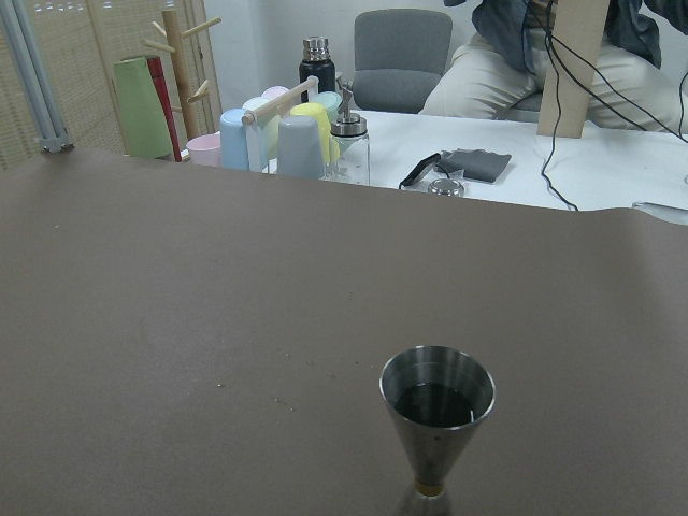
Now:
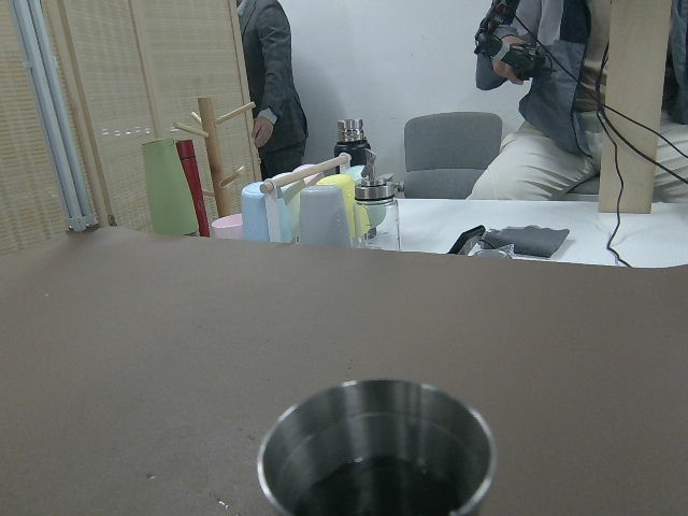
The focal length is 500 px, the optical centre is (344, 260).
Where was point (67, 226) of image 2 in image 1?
[41, 146]
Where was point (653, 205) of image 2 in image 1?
[583, 130]
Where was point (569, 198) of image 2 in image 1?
[511, 115]
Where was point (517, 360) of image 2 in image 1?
[475, 293]
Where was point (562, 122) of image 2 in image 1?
[513, 39]
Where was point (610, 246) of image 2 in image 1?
[544, 172]
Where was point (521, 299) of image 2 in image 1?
[477, 238]
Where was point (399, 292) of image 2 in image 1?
[379, 230]
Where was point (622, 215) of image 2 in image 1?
[557, 140]
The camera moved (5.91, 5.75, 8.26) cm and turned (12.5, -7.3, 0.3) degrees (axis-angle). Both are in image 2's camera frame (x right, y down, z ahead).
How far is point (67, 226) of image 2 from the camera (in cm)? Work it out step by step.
In image 1: (41, 146)
Lens distortion: small
With the camera's turn undone = (41, 146) rotated by (-12.5, 7.3, -0.3) degrees = (128, 262)
Parallax in x = 128 - 67 = 61 px
Pixels from centre = 128 - 344 = -216 px
Depth = (focal length × move right - pixels from centre × move ahead) / parallax = (500 × 5.91 - (-216) × 8.26) / 61 = (2955 - (-1784.16)) / 61 = 4739.16 / 61 = 77.7 cm
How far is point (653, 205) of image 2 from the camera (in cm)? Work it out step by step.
In image 1: (583, 130)
Lens distortion: small
With the camera's turn undone = (583, 130) rotated by (-12.5, 7.3, -0.3) degrees = (657, 235)
Parallax in y = 235 - 205 = 30 px
Pixels from centre = 235 - 260 = -25 px
Depth = (focal length × move down - pixels from centre × move ahead) / parallax = (500 × 5.75 - (-25) × 8.26) / 30 = (2875 - (-206.5)) / 30 = 3081.5 / 30 = 102.7 cm
